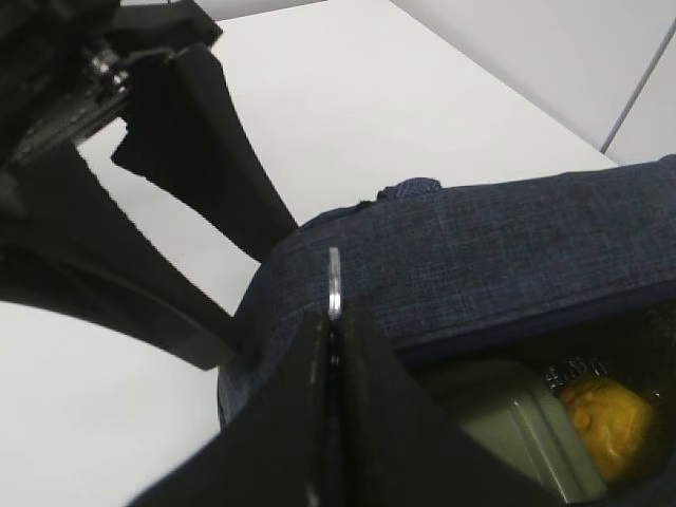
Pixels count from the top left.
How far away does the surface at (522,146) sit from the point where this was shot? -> 51.8 cm
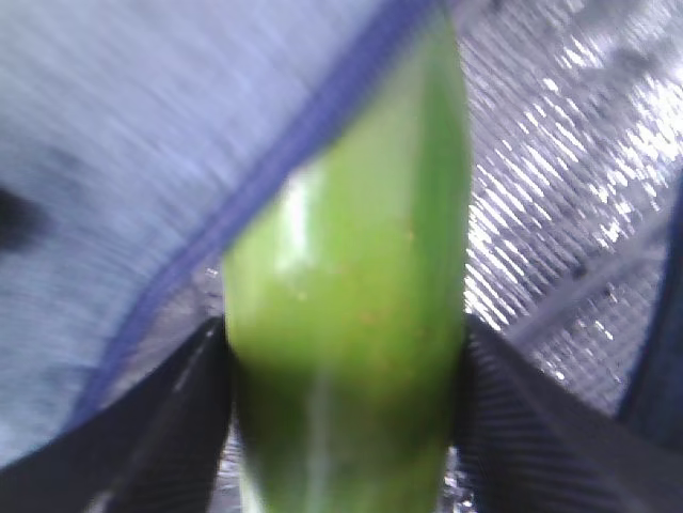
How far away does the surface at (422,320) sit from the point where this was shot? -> 9.9 cm
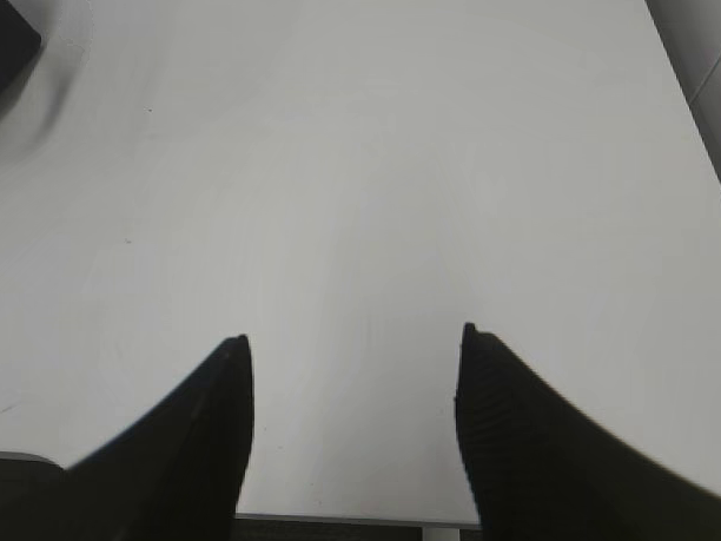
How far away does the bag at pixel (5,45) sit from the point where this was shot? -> 46.0 cm
